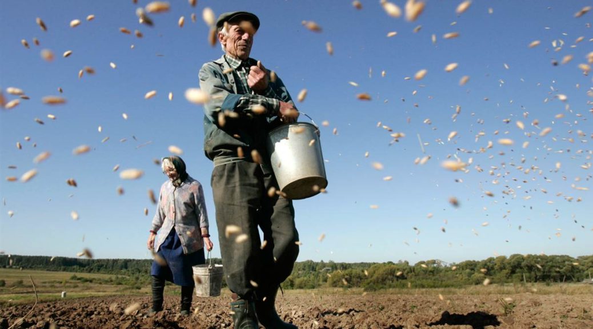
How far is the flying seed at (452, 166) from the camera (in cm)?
324.0
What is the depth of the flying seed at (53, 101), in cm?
337.5
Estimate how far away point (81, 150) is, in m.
3.268
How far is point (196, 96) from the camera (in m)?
2.672
